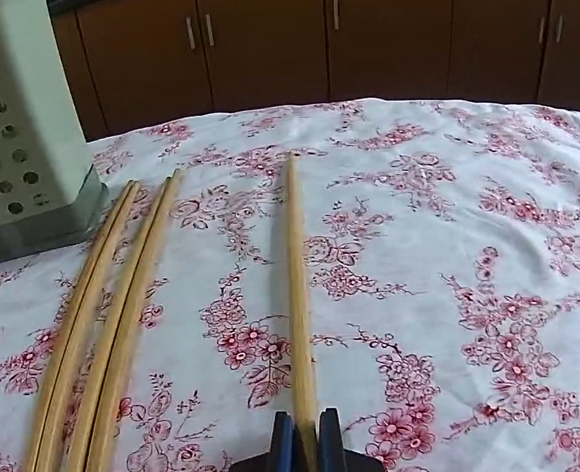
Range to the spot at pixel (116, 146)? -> about 30.6cm
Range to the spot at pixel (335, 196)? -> about 22.5cm
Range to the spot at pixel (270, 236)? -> about 20.1cm
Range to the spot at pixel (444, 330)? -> about 14.8cm
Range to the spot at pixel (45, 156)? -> about 18.4cm
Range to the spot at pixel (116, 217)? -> about 22.1cm
